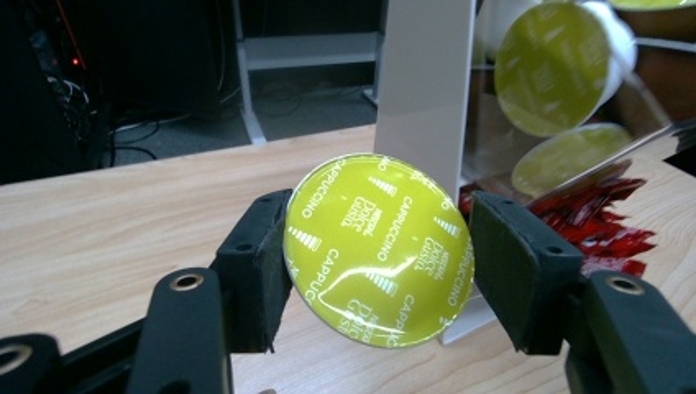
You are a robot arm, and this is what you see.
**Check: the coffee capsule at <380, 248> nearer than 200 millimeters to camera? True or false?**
true

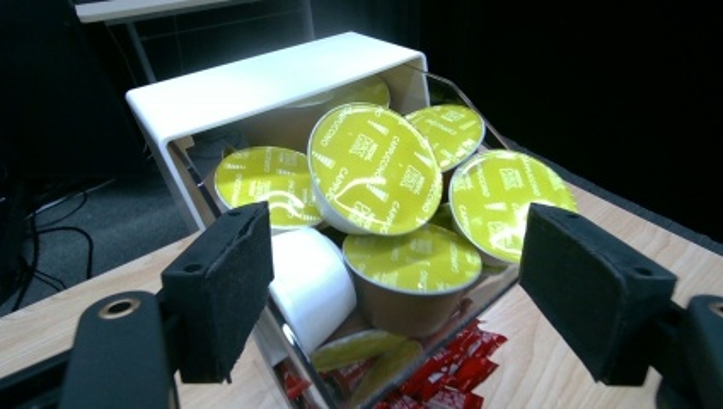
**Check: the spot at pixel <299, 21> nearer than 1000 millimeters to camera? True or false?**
false

